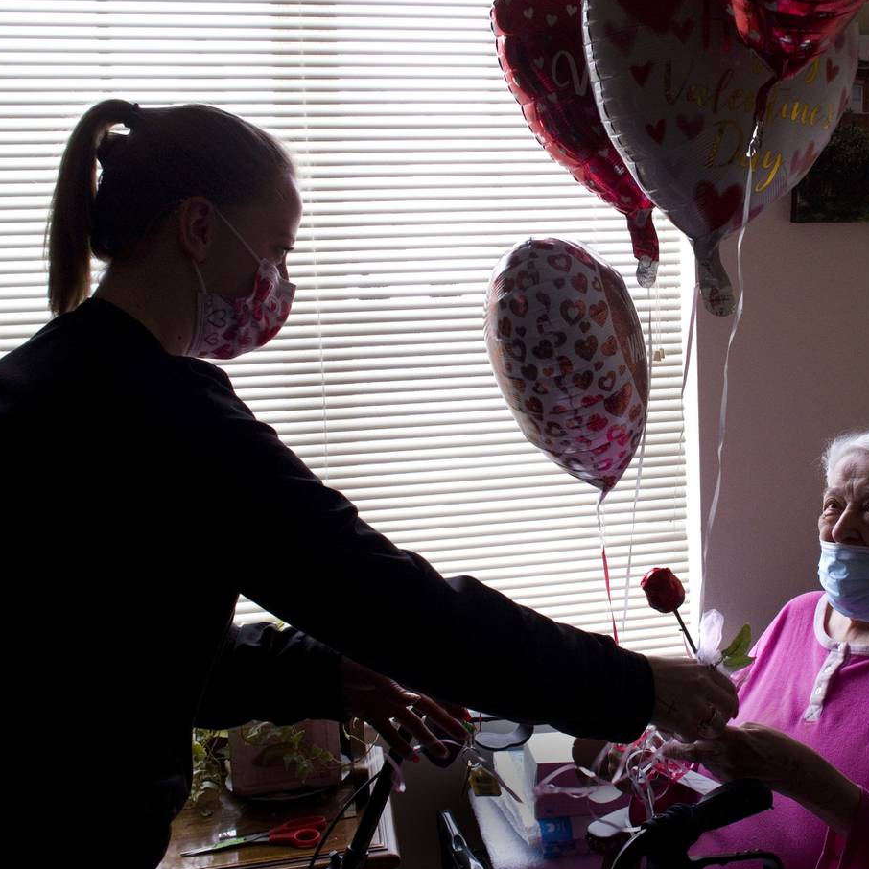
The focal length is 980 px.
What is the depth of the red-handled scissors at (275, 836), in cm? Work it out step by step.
Edges: (182, 851), (321, 842)
Actual size parallel to the image plane ~ 24.9 cm
Size in the image = sqrt((321 - 182)**2 + (851 - 842)**2) = 139 px
Depth = focal length * actual size / size in the image = 980 * 24.9 / 139 = 175.6 cm
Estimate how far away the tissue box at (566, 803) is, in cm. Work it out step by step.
Edges: (494, 752), (585, 849)
Actual size parallel to the image plane ~ 24.6 cm
Size in the image = sqrt((585 - 494)**2 + (849 - 752)**2) = 133 px
Depth = focal length * actual size / size in the image = 980 * 24.6 / 133 = 181.3 cm
